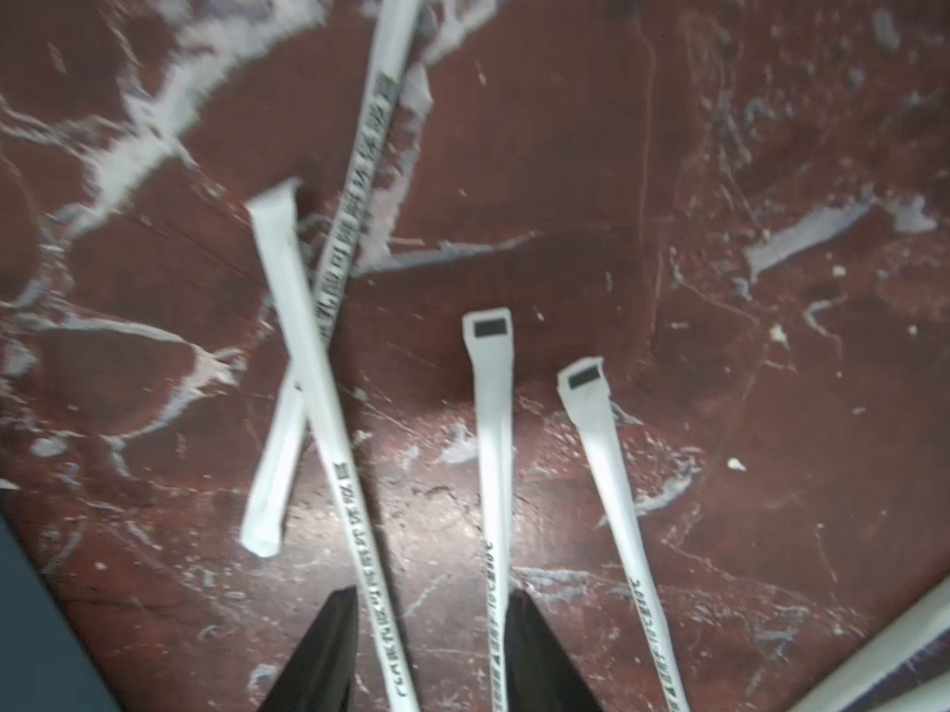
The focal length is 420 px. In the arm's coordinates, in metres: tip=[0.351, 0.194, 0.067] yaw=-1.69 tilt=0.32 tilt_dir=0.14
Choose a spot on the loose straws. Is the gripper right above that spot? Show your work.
Loose straws: pixel (494, 456)
Spot straight below the gripper: (443, 499)
Gap right in the image ≈ 0.016 m
Gap up in the image ≈ 0.017 m
Image right, in the arm's axes = (cos(yaw), sin(yaw)) = (cos(-1.69), sin(-1.69)) = (-0.119, -0.993)
Image up, in the arm's axes = (-sin(yaw), cos(yaw)) = (0.993, -0.119)
Move = gap right * image right + gap up * image up = 0.016 * (-0.119, -0.993) + 0.017 * (0.993, -0.119) = (0.015, -0.018) m
Goal = tip + move = (0.351, 0.194) + (0.015, -0.018) = (0.366, 0.176) m
Distance to move = sqrt(0.015^2 + (-0.018)^2) = 0.023 m
Lined up (within 0.02 m)? 0.023 >= 0.02, so no
